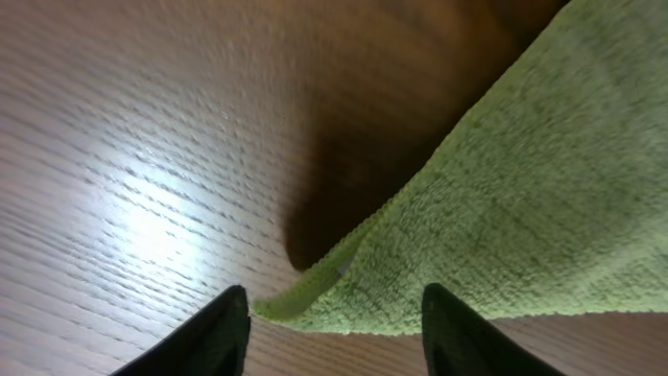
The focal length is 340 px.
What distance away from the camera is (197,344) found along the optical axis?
0.062m

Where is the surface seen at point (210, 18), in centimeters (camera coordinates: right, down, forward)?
(-3.6, -5.0, 10.0)

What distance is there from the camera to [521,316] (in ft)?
0.464

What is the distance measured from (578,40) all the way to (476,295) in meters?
0.092

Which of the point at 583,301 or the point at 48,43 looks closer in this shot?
the point at 48,43

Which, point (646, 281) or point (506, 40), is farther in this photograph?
point (646, 281)

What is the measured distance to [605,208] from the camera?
0.404ft

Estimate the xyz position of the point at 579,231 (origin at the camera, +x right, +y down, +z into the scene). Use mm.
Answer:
(91, 16, 123)

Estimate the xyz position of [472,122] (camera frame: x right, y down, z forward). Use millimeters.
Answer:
(47, -21, 112)

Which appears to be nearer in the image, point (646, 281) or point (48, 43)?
point (48, 43)

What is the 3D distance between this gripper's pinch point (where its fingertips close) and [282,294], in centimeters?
3.0

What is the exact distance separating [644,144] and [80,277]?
205 mm

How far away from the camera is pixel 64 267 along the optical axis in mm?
118

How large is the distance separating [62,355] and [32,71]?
0.341 feet

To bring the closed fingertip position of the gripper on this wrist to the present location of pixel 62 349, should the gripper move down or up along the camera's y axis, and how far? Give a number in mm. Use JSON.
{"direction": "down", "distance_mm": 27}

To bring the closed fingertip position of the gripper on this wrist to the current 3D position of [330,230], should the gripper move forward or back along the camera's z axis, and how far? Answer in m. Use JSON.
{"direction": "forward", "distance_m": 0.028}

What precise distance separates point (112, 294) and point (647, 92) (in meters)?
0.199

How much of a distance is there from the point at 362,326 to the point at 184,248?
6.7cm

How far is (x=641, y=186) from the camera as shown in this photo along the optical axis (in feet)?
0.403

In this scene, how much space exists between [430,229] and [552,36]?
0.072m

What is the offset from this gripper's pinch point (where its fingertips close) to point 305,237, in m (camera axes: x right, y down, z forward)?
(-0.009, -0.016, 0.028)

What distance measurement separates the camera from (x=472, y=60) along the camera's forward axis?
0.110 meters

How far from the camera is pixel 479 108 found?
11.1 centimetres

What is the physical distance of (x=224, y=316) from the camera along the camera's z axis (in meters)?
0.075

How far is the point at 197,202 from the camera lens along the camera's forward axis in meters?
0.116
